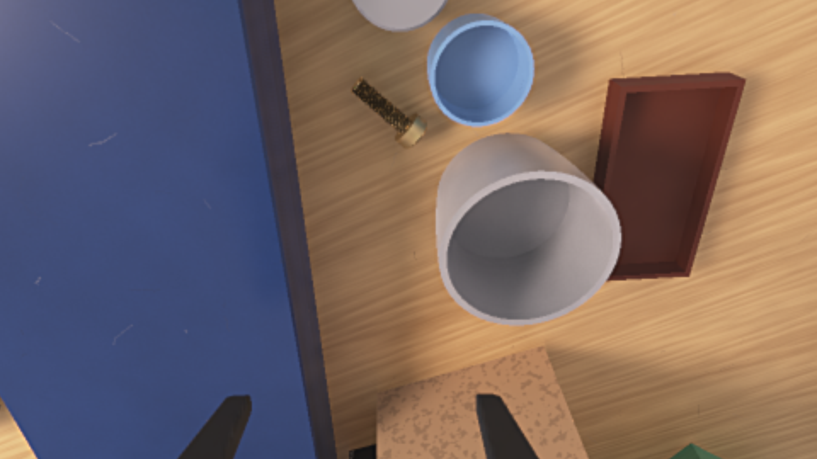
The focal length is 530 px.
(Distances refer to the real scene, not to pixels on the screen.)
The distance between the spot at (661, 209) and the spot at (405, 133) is 10 cm.
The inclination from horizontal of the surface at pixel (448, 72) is 0°.
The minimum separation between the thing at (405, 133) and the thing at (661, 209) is 6 cm.
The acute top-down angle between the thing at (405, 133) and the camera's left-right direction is 42°.
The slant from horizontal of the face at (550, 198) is 0°.
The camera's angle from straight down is 29°.
